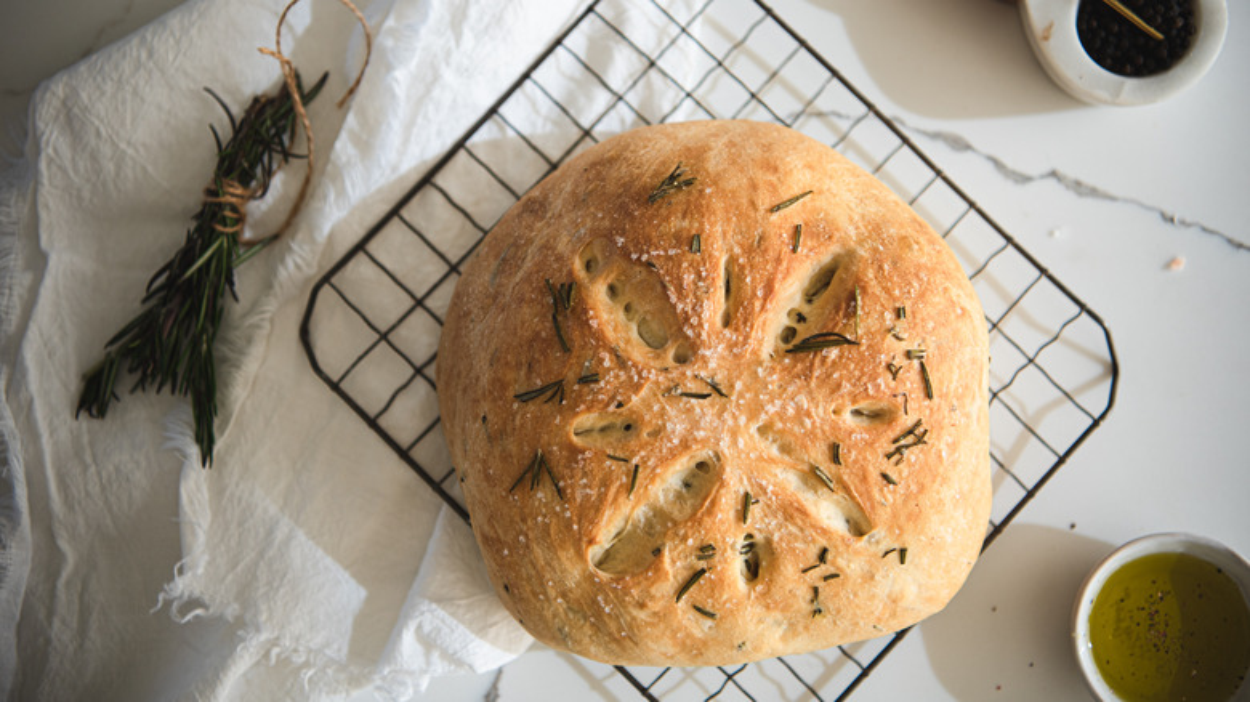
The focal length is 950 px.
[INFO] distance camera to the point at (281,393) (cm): 42.7
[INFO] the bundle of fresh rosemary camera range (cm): 41.3
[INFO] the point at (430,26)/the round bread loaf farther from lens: point at (430,26)
